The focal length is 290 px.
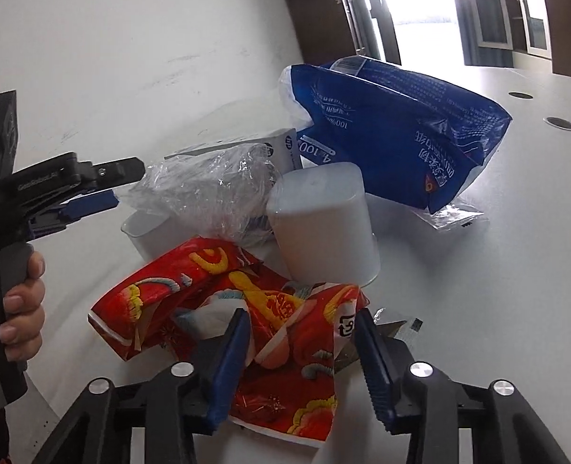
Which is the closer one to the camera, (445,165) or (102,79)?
(445,165)

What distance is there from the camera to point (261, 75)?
155.9 cm

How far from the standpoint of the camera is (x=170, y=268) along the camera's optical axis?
131mm

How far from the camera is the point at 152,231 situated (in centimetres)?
19.5

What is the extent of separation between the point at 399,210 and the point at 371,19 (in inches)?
126.30

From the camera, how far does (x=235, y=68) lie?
1331 mm

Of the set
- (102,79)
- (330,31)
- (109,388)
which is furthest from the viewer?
(330,31)

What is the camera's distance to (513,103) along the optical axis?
0.369 meters

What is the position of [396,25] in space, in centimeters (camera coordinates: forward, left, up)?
(244.8, -118.5, 233.3)

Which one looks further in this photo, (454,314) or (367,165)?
(367,165)

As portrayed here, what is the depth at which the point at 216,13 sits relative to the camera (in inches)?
44.96

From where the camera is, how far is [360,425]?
0.105 metres

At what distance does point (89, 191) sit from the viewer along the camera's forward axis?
6.55 inches

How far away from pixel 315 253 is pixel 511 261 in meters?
0.129

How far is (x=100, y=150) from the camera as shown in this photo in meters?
0.735

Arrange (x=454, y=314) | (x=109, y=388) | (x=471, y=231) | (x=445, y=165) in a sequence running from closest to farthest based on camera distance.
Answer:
(x=109, y=388), (x=454, y=314), (x=445, y=165), (x=471, y=231)

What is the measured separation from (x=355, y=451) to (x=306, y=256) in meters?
0.107

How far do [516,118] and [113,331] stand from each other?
0.528 m

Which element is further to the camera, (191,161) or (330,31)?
(330,31)

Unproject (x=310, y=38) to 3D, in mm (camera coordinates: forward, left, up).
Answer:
(1945, -174, 1559)

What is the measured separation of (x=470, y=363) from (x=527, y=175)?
0.696ft

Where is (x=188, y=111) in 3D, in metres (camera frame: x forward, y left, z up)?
(1.072, 0.400, 0.494)

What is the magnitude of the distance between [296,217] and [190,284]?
6.3 cm
